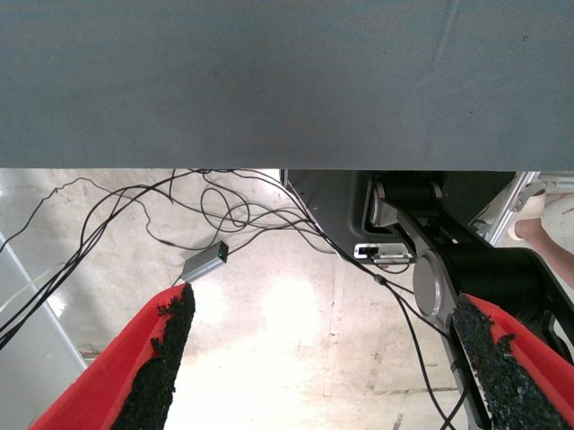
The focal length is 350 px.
depth from camera for pixel (57, 44)
I need it in m. Return JSON.
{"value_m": 0.18}

depth from camera for the small grey adapter at (205, 261)
I need it in m. Return JSON.
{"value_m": 1.40}

depth from camera for pixel (354, 379)
I need it in m. Return JSON.
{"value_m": 2.18}

depth from camera for pixel (163, 230)
I need it in m. Return JSON.
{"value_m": 1.41}

depth from camera for pixel (211, 201)
I need it in m. Return JSON.
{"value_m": 1.33}

depth from camera for pixel (313, 318)
I need it in m. Return JSON.
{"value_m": 1.79}

Can you tell how far pixel (456, 124) is from the camera (m)? Return JSON.
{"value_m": 0.22}

the depth at pixel (380, 123) (m)? Return JSON.
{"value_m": 0.22}

